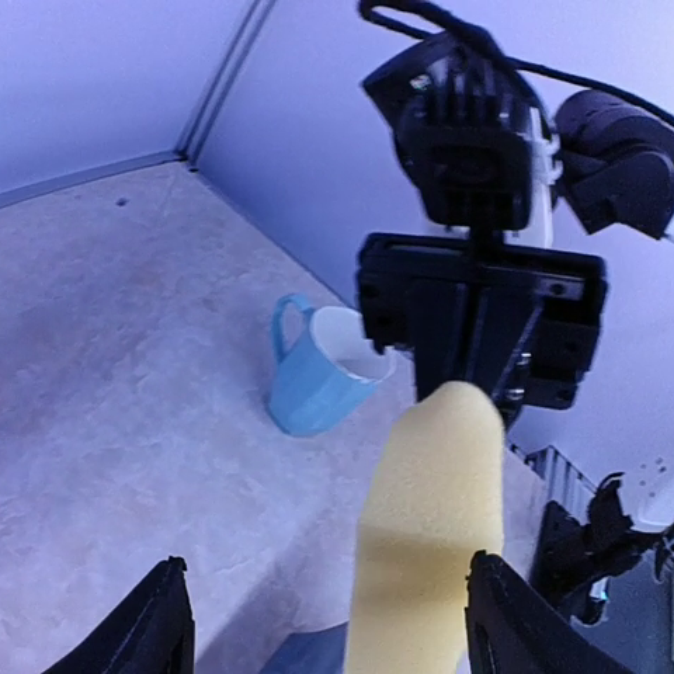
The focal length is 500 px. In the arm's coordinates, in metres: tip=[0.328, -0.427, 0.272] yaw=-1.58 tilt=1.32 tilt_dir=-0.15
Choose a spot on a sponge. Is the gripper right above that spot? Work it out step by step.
Sponge: pixel (431, 513)
Going straight down, the gripper lands: below the image
Error right in the image ≈ 0.024 m
Error up in the image ≈ 0.017 m
Image right, in the arm's axes = (cos(yaw), sin(yaw)) = (cos(-1.58), sin(-1.58)) = (-0.009, -1.000)
Image up, in the arm's axes = (-sin(yaw), cos(yaw)) = (1.000, -0.009)
Move = error right × image right + error up × image up = 0.024 × (-0.009, -1.000) + 0.017 × (1.000, -0.009) = (0.017, -0.024) m
Goal = tip + move = (0.328, -0.427) + (0.017, -0.024) = (0.345, -0.451) m
Length of the move = √(0.017² + (-0.024)²) = 0.029 m
Lined up (within 0.02 m)? 0.029 ≥ 0.02, so no
